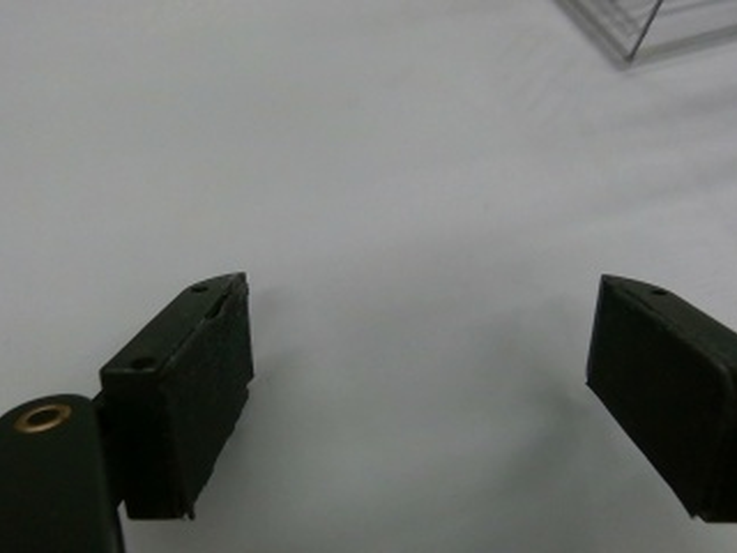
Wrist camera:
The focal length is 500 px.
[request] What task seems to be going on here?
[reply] No clear task can be seen, as the gripper is open and holding nothing.
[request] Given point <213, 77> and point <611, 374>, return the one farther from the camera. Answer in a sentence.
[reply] Point <213, 77> is further.
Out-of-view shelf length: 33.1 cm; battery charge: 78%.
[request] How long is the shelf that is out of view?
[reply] The shelf is 33.1 cm long.
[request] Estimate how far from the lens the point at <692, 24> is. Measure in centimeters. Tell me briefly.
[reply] Approximately 17.7 centimetres.
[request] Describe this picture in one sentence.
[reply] Two black gripper fingers are held open over a plain, pale surface, with the corner of a thin metal wire object at the top right.
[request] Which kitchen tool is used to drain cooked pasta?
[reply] A colander
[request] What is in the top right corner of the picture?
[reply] Part of a metal wire rack or basket
